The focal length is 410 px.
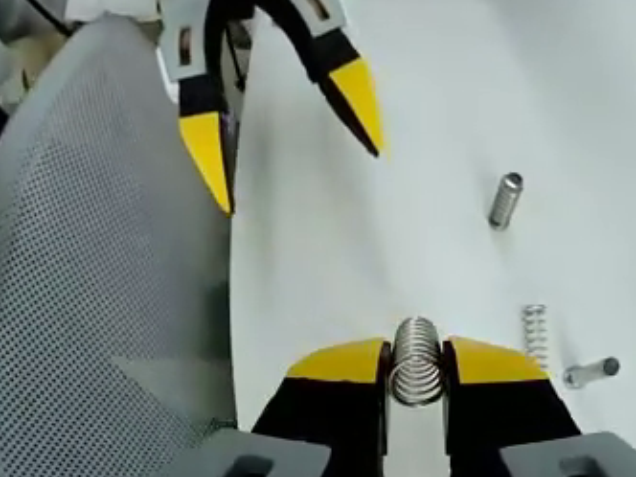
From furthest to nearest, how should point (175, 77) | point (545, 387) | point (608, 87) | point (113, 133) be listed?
point (608, 87)
point (113, 133)
point (175, 77)
point (545, 387)

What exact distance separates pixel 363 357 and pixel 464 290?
18.0cm

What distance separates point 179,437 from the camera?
0.820 feet

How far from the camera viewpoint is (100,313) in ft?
0.805

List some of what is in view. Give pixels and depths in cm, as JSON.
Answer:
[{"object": "loose spring", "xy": [539, 330], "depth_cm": 23.5}, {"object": "held spring", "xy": [416, 363], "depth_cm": 11.6}, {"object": "spring-covered pin", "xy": [506, 202], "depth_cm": 24.1}]

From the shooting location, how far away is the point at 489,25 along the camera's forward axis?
1.229 feet

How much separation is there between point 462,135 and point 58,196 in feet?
1.032

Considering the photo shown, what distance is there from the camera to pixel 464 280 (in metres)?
0.264

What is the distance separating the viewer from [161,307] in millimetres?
286

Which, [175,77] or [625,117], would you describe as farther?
[625,117]

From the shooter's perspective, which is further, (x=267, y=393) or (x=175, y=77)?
(x=267, y=393)

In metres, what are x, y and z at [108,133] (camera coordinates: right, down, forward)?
(-0.158, -0.068, 0.265)

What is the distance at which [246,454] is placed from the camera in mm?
63

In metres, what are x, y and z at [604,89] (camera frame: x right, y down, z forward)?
(0.277, -0.140, 0.305)

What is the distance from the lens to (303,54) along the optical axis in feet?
0.658

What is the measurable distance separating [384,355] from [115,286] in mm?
219

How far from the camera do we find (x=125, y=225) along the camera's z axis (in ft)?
0.896
